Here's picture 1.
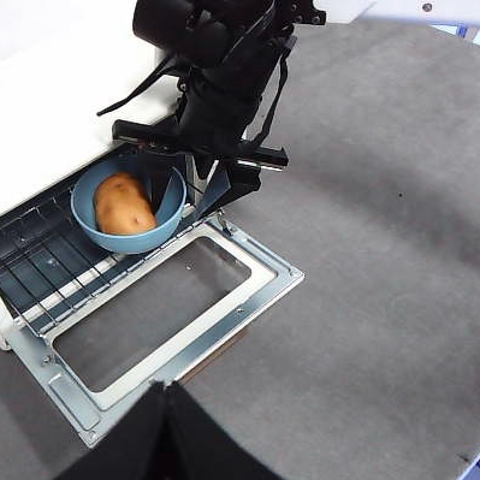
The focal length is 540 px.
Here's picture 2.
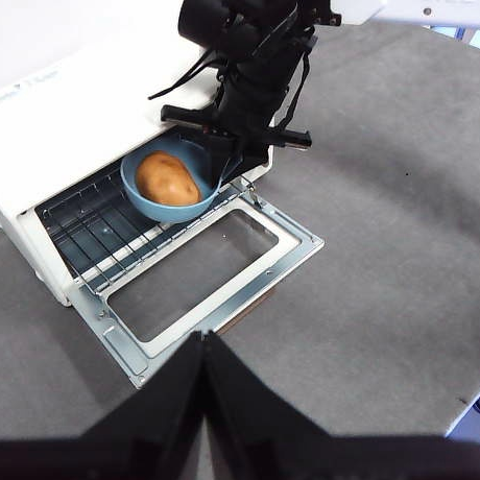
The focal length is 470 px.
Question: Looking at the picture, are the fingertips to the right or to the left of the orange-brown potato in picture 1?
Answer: right

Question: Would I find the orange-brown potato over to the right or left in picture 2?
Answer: left

